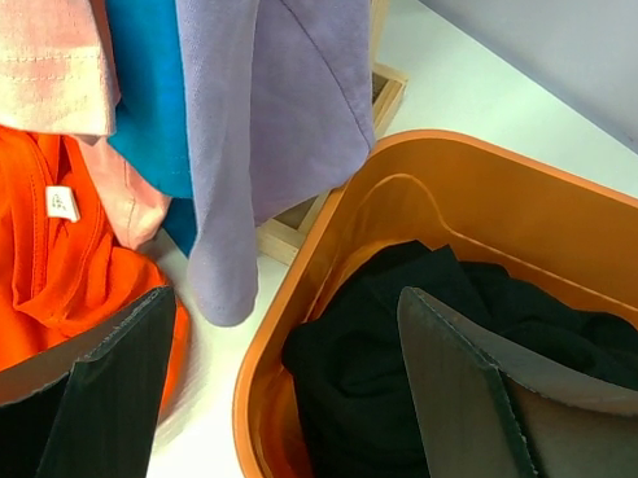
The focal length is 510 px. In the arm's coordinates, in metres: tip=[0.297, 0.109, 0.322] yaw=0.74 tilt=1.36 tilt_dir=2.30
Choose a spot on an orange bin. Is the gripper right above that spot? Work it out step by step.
Orange bin: pixel (598, 215)
Going straight down, the gripper lands at: (276, 424)
Error right in the image ≈ 0.222 m
Error up in the image ≈ 0.122 m
Image right, in the arm's axes = (cos(yaw), sin(yaw)) = (cos(0.74), sin(0.74)) = (0.738, 0.674)
Image up, in the arm's axes = (-sin(yaw), cos(yaw)) = (-0.674, 0.738)
Move = error right × image right + error up × image up = 0.222 × (0.738, 0.674) + 0.122 × (-0.674, 0.738) = (0.082, 0.240) m
Goal = tip + move = (0.297, 0.109) + (0.082, 0.240) = (0.379, 0.349) m
Distance to move = √(0.082² + 0.240²) = 0.254 m
Lined up (within 0.02 m)? 0.254 ≥ 0.02, so no
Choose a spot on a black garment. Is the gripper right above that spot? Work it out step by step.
Black garment: pixel (370, 380)
Going straight down, the gripper lands at: (276, 424)
Error right in the image ≈ 0.057 m
Error up in the image ≈ 0.015 m
Image right, in the arm's axes = (cos(yaw), sin(yaw)) = (cos(0.74), sin(0.74)) = (0.738, 0.674)
Image up, in the arm's axes = (-sin(yaw), cos(yaw)) = (-0.674, 0.738)
Move = error right × image right + error up × image up = 0.057 × (0.738, 0.674) + 0.015 × (-0.674, 0.738) = (0.032, 0.049) m
Goal = tip + move = (0.297, 0.109) + (0.032, 0.049) = (0.329, 0.158) m
Distance to move = √(0.032² + 0.049²) = 0.059 m
Lined up (within 0.02 m)? 0.059 ≥ 0.02, so no
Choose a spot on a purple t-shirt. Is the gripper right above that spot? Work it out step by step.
Purple t-shirt: pixel (262, 73)
Going straight down, the gripper lands at: (276, 424)
Error right in the image ≈ -0.010 m
Error up in the image ≈ 0.121 m
Image right, in the arm's axes = (cos(yaw), sin(yaw)) = (cos(0.74), sin(0.74)) = (0.738, 0.674)
Image up, in the arm's axes = (-sin(yaw), cos(yaw)) = (-0.674, 0.738)
Move = error right × image right + error up × image up = -0.010 × (0.738, 0.674) + 0.121 × (-0.674, 0.738) = (-0.089, 0.083) m
Goal = tip + move = (0.297, 0.109) + (-0.089, 0.083) = (0.208, 0.192) m
Distance to move = √((-0.089)² + 0.083²) = 0.122 m
Lined up (within 0.02 m)? 0.122 ≥ 0.02, so no
